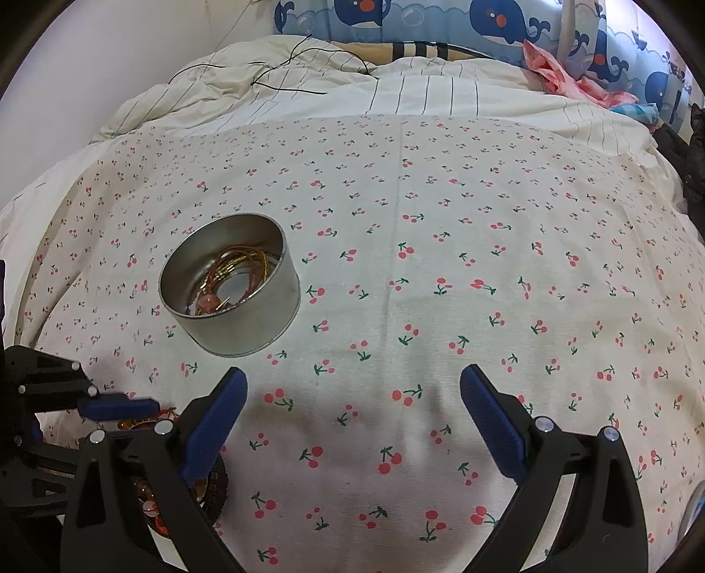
Along the camera's viewing axis, pixel (134, 204) is 31 cm out.
Pixel (358, 391) sits 15 cm from the camera.
Pixel (497, 213) sits 22 cm from the camera.
Looking through the camera, pixel (464, 355) is about 15 cm away.
Pixel (302, 311) is at a depth of 19 cm.
